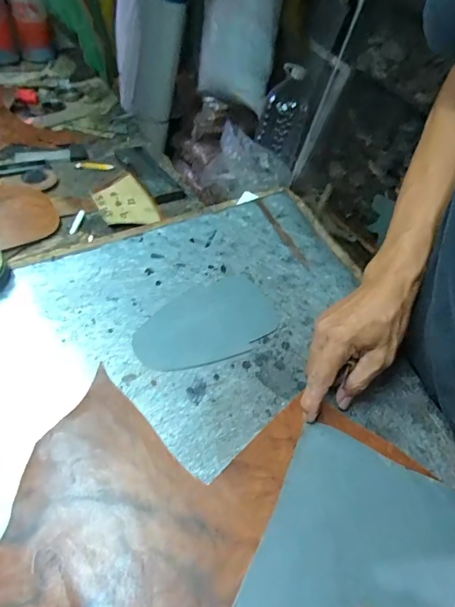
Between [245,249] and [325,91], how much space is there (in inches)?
53.44

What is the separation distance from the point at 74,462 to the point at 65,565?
8.0 centimetres

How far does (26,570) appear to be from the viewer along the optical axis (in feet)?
0.954

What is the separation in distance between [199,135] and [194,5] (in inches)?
23.98

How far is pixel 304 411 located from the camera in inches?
15.26

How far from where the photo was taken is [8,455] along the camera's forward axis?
349mm

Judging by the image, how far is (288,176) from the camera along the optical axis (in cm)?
183.6

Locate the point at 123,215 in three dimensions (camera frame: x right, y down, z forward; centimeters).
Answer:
(-14.7, -12.1, 59.0)

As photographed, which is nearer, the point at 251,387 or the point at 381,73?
the point at 251,387

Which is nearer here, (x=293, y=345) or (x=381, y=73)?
(x=293, y=345)

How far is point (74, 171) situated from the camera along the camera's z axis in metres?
0.673

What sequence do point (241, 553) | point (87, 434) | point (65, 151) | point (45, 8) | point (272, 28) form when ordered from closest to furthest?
point (241, 553)
point (87, 434)
point (65, 151)
point (45, 8)
point (272, 28)

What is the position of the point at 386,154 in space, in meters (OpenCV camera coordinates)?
(0.585, -0.544, 1.586)

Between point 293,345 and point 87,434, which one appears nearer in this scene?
point 87,434

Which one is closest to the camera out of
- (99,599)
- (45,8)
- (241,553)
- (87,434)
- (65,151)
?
(99,599)

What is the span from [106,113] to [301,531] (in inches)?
32.31

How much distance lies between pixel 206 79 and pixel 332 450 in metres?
1.804

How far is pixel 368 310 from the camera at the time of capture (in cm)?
38.7

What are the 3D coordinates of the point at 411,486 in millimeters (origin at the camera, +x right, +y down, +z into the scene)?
(167, 166, 363)

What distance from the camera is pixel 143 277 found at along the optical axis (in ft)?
1.660

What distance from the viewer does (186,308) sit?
47.9 centimetres

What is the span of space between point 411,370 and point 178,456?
0.872 ft

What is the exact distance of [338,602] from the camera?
298 millimetres
